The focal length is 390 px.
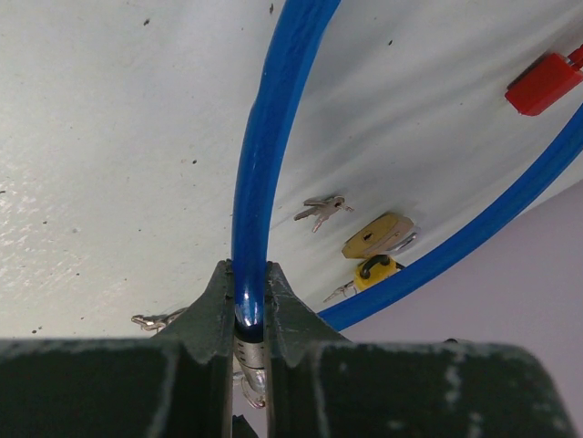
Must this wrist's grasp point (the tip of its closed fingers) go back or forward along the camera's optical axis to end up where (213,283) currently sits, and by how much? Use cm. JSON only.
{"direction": "back", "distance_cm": 3.3}

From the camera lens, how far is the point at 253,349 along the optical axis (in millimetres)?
120

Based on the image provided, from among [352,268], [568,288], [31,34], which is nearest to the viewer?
[31,34]

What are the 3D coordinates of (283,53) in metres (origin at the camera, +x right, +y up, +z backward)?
(-0.002, 0.041, -0.098)

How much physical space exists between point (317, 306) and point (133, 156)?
0.45 m

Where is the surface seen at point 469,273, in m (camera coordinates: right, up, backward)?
(0.339, -0.104, -0.781)

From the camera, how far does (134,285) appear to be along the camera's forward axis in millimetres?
223

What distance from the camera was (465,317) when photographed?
0.76 m

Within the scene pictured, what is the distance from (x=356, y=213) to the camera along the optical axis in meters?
0.31

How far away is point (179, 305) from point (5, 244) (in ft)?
0.52

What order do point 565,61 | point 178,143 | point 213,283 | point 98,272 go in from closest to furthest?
point 213,283 → point 178,143 → point 98,272 → point 565,61

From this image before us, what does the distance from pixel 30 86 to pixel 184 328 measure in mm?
75

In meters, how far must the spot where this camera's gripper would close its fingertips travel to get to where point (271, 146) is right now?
0.06

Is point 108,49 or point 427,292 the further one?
point 427,292

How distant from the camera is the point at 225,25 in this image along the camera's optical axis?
11.2 centimetres

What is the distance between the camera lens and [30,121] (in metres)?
0.10

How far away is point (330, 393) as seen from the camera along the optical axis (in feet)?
0.10

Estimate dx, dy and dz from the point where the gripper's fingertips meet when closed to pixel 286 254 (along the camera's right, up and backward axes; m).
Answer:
(0.010, -0.008, -0.156)

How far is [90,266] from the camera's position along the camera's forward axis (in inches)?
7.21

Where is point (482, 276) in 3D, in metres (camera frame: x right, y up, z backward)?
(0.359, -0.108, -0.774)

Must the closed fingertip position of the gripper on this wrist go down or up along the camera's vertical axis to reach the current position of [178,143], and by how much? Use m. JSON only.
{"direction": "up", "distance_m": 0.047}

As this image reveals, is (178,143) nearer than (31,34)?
No

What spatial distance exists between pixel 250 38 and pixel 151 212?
0.290ft

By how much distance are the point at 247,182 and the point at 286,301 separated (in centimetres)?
3.4

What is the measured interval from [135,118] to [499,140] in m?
0.29

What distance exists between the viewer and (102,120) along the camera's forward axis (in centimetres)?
11.7

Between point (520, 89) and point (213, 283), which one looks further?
point (520, 89)
